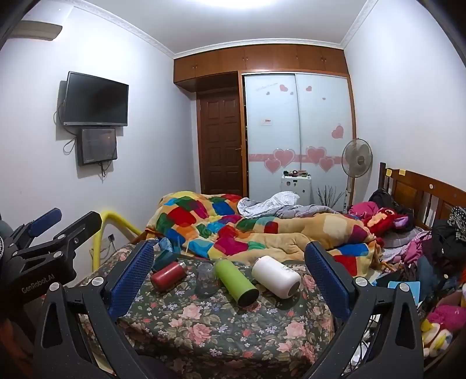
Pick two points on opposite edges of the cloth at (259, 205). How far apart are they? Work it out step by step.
Real size ≈ 45.5 cm
Endpoints: (237, 209), (297, 199)
Apparent size = √((297 − 237)² + (209 − 199)²) = 61 px
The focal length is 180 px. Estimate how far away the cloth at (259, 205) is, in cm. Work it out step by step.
Depth = focal length × real size ÷ apparent size = 180 × 45.5 ÷ 61 = 134.3 cm
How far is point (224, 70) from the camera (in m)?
2.09
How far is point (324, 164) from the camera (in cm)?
209.1
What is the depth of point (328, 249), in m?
0.74
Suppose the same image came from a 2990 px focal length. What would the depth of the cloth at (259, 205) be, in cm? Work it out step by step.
Depth = focal length × real size ÷ apparent size = 2990 × 45.5 ÷ 61 = 2230.2 cm
